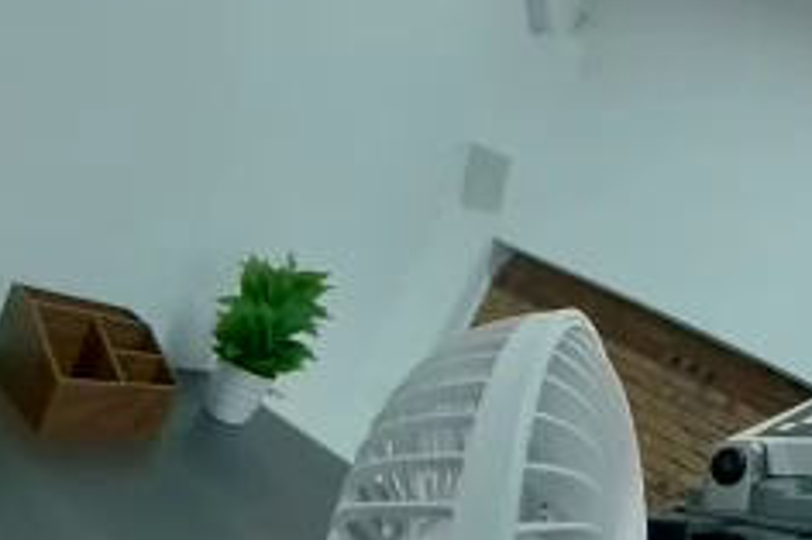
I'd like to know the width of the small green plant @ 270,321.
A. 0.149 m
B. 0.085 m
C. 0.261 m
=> A
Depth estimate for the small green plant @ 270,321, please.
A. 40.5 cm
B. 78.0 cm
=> B
